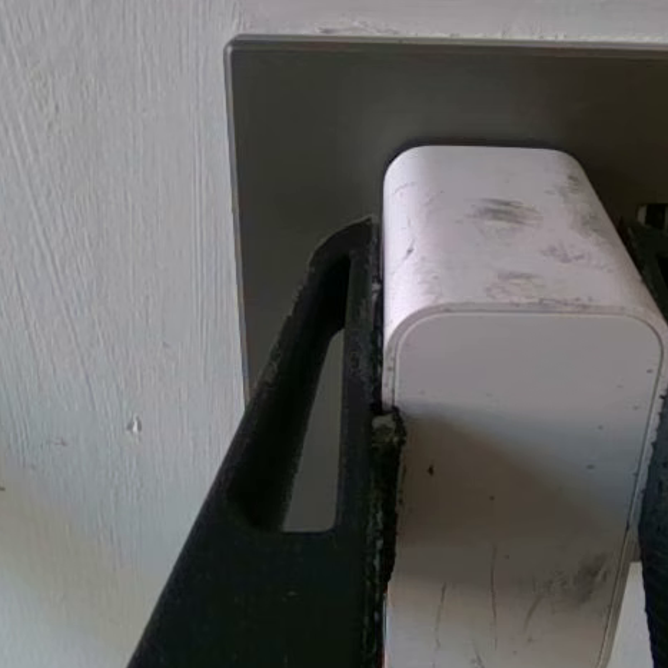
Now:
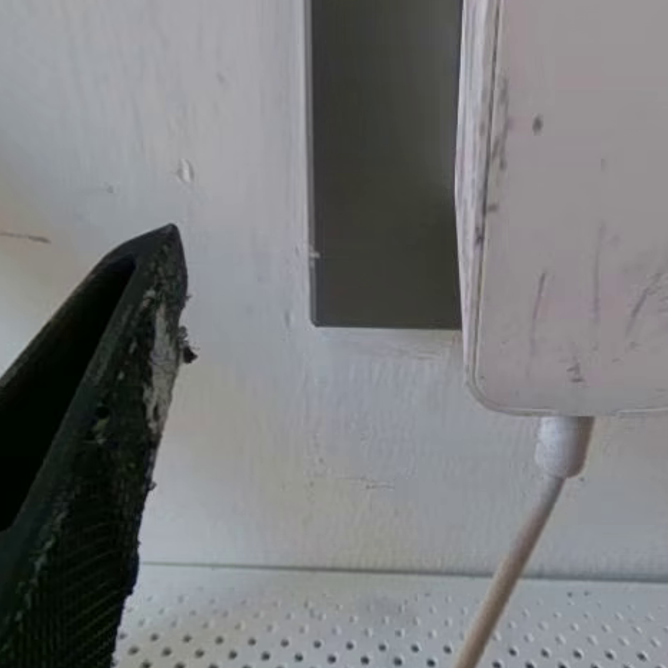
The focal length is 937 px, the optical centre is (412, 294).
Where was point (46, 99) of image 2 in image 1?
[2, 364]
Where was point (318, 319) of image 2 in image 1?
hidden
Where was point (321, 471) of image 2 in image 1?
out of view
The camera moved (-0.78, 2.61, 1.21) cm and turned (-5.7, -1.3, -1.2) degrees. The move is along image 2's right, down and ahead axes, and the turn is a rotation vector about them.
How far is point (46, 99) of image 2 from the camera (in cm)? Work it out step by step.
Match in image 1: (2, 364)
Lens distortion: small
Corrected for the turn = (2, 364) rotated by (5.7, 1.3, 1.2) degrees = (28, 262)
Disparity in y = 262 - 99 = 163 px
Pixels from centre = 262 - 294 = -32 px
Depth = (focal length * move down - pixels from centre * move ahead) / disparity = (937 * 2.61 - (-32) * 1.21) / 163 = (2445.57 - (-38.72)) / 163 = 2484.29 / 163 = 15.2 cm
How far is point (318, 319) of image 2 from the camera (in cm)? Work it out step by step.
Match in image 1: hidden, so can't triangulate
Depth by eye: about 16.7 cm
